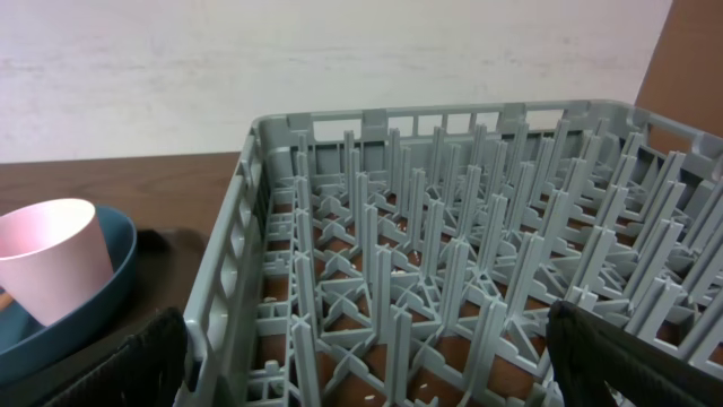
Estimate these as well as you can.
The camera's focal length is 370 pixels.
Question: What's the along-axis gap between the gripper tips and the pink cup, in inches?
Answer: 5.4

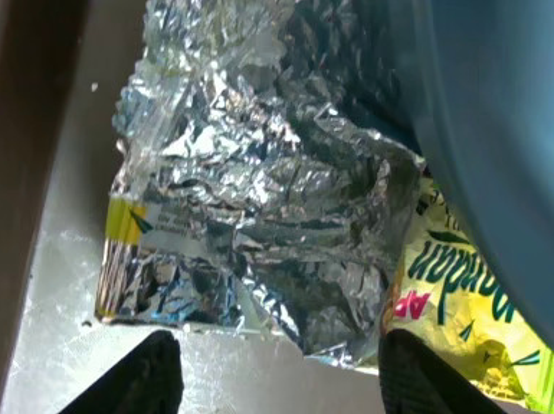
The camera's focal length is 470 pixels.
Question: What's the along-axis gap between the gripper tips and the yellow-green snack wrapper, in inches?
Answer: 1.0

